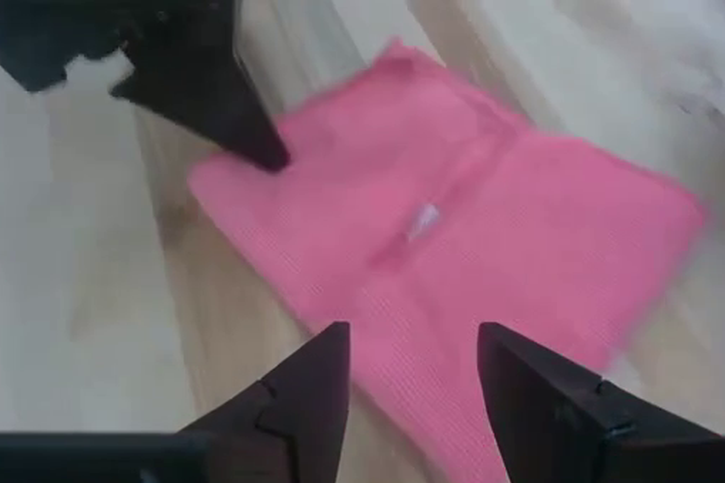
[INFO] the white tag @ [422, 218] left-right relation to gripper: right
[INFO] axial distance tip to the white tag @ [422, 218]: 11.8 cm
